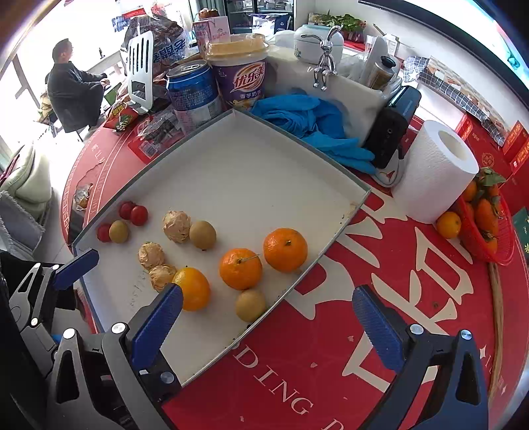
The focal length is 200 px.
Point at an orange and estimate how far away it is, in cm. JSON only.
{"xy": [285, 250], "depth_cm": 15.8}
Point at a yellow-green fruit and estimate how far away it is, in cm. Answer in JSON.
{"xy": [250, 305], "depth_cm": 14.8}
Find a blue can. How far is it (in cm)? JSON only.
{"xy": [191, 85], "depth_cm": 18.1}
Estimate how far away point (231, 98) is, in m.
0.227
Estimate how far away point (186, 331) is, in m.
0.158
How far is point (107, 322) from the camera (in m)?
0.155
